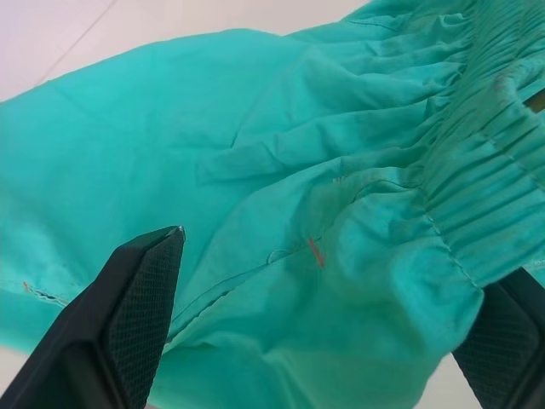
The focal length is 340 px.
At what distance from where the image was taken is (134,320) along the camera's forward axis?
0.07 m

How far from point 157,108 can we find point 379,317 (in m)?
0.16

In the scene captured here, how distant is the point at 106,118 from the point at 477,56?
17.3cm

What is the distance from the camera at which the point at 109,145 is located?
0.17 meters

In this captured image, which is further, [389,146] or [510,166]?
[389,146]

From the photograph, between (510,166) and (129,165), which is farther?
(129,165)

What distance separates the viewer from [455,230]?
0.07 m

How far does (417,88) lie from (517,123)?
0.07m

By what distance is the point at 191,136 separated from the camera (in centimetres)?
16.6

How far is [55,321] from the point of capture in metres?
0.06

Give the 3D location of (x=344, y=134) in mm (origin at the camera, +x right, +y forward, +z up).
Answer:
(28, 132, 29)

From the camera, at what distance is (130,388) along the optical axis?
2.57 inches

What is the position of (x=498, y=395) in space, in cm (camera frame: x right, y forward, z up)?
(4.4, 6.5, -3.7)

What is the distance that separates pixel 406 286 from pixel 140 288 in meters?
0.06

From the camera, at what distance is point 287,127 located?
0.15 metres

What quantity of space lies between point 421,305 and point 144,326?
0.06 m

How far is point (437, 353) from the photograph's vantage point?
6.5cm

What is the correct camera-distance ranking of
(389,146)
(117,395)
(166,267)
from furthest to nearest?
1. (389,146)
2. (166,267)
3. (117,395)

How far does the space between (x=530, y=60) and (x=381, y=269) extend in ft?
0.23

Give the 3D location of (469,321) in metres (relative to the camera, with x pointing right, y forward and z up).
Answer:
(0.038, 0.064, -0.022)

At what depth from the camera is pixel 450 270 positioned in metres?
0.07

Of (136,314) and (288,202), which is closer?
(136,314)

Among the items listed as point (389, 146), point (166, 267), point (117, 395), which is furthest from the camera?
point (389, 146)
